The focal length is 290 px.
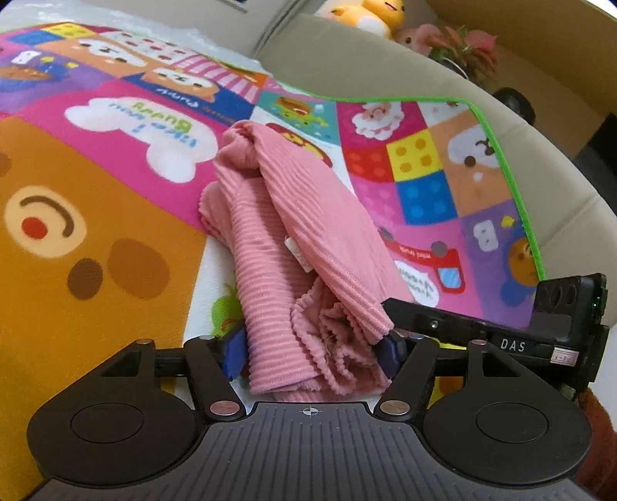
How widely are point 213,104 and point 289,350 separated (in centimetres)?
37.2

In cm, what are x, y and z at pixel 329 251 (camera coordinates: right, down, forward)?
(0.8, -0.2, 13.8)

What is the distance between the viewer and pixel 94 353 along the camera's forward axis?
88 millimetres

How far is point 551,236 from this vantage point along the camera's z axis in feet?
1.06

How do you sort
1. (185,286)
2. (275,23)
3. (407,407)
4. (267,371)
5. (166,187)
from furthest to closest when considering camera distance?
(275,23) → (166,187) → (185,286) → (267,371) → (407,407)

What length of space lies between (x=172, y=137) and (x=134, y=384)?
23.5 centimetres

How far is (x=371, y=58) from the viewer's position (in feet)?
2.04

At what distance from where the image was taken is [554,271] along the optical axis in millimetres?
315

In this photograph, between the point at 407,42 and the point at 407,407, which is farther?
the point at 407,42

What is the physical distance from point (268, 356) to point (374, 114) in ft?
1.97

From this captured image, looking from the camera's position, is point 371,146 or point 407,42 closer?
point 371,146

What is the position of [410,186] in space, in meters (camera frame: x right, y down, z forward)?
(0.176, -0.126, 0.487)

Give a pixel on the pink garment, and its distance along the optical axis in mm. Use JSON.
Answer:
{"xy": [293, 231], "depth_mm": 142}

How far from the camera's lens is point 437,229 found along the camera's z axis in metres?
0.44

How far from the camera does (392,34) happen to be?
0.98 meters

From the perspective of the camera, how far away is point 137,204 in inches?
6.20

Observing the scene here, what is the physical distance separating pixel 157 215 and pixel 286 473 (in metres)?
0.17

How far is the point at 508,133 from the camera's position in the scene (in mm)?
384
